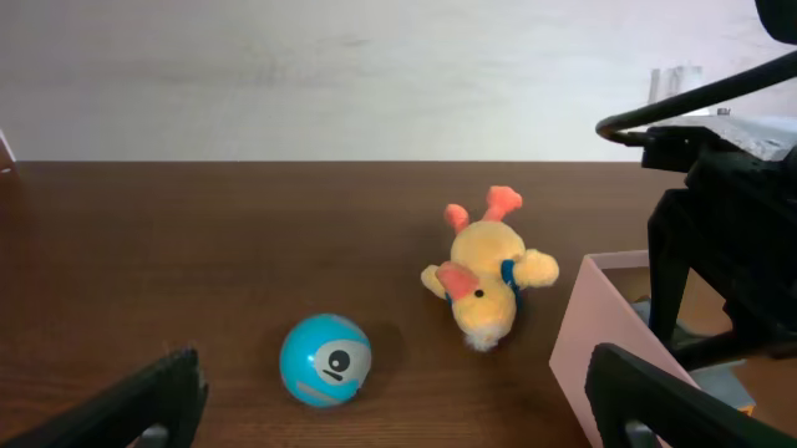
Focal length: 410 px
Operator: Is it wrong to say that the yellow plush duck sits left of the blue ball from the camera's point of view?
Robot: yes
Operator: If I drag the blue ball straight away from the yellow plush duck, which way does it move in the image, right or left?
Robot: left
